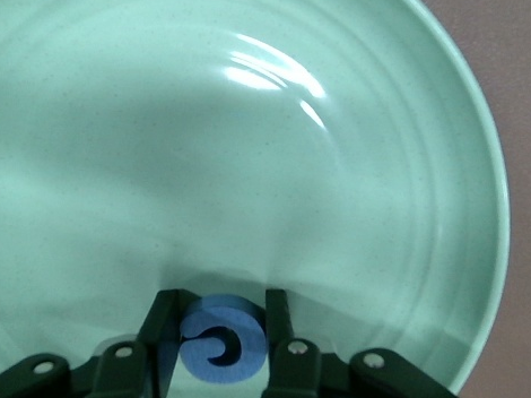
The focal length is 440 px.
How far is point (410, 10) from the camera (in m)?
0.120
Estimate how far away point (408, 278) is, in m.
0.147
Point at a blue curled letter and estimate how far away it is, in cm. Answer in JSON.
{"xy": [223, 349], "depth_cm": 14.4}
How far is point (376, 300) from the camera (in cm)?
15.0
